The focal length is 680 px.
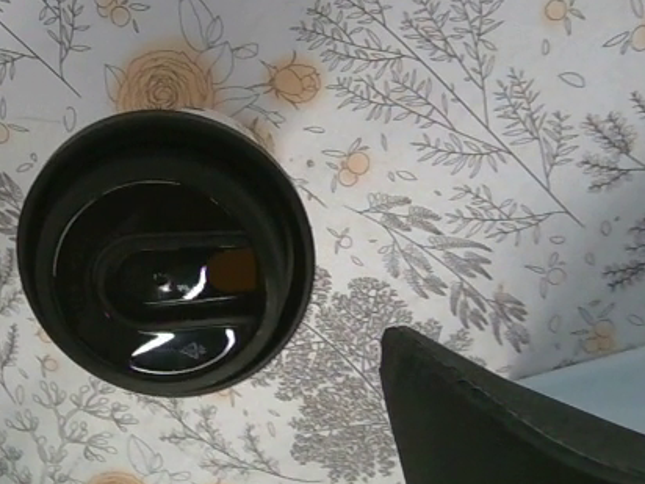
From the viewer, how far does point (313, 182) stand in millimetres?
305

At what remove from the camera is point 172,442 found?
13.54 inches

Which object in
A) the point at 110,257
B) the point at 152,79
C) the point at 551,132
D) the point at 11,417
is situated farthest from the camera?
the point at 11,417

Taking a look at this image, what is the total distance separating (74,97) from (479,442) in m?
0.239

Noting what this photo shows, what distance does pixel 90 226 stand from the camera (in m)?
0.174

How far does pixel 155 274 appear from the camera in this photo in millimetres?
182

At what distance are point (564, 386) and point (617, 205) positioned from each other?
9.0 centimetres

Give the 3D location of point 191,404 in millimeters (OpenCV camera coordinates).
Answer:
(-67, 83, 337)

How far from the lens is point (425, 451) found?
0.128 m

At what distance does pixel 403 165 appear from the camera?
0.306 metres

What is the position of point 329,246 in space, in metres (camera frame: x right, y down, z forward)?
(0.002, 0.002, 0.316)

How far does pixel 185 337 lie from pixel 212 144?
0.181 feet

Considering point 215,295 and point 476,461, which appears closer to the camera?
point 476,461

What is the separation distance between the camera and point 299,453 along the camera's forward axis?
353 mm

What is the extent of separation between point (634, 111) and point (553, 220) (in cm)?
5.4

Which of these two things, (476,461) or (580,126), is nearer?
(476,461)

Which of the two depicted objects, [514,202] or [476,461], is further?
[514,202]

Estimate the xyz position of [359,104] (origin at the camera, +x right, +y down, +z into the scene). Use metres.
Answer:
(0.014, -0.059, 0.295)

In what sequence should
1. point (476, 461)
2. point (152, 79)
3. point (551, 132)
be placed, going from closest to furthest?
point (476, 461), point (152, 79), point (551, 132)

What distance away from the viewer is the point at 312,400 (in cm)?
34.2

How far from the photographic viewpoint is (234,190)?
17.8 cm

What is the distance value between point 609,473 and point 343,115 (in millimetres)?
235

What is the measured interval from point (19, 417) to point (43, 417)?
0.042ft
